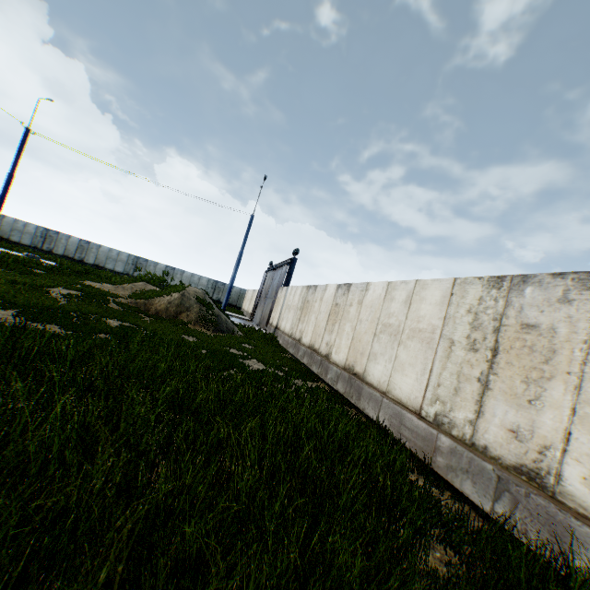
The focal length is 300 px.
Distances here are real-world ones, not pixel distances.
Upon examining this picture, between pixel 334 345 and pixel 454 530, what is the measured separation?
7.35m

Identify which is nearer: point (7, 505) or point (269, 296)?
point (7, 505)

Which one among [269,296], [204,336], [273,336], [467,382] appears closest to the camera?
[467,382]

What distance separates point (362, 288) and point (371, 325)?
1.66 m

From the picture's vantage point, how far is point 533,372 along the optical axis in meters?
4.26

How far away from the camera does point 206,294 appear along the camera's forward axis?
16797 millimetres

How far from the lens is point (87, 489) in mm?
2260

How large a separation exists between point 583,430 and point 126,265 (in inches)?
1805

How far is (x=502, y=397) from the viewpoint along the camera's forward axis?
4555 millimetres

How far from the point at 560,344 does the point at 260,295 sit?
97.8 feet

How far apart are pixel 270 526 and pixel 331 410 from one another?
429 centimetres

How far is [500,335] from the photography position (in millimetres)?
4898

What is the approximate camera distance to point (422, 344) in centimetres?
652

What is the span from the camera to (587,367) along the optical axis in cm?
370

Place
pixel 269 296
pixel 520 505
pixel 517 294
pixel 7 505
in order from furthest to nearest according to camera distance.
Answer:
pixel 269 296 > pixel 517 294 > pixel 520 505 > pixel 7 505

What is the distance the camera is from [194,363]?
23.3ft

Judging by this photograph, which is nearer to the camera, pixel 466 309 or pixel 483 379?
pixel 483 379

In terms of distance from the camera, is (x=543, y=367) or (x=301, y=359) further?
(x=301, y=359)

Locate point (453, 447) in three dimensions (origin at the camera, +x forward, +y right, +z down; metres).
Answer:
(5.05, 2.70, 2.61)

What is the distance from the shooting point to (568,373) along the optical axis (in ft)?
12.7

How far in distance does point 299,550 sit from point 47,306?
30.5ft

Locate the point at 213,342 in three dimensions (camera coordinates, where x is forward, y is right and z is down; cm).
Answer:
(1156, -320, 186)

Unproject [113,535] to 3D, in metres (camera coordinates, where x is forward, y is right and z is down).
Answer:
(2.16, -1.32, 1.76)
